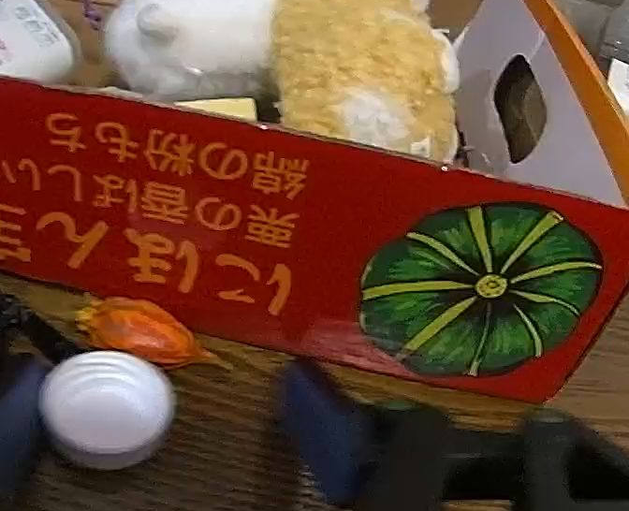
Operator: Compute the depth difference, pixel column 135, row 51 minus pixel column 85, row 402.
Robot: approx. 10.7 cm
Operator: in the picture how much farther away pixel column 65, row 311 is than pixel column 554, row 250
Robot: approx. 2.7 cm
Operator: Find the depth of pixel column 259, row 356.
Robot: approx. 18.7 cm
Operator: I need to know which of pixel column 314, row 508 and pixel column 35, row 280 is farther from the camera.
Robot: pixel column 35, row 280
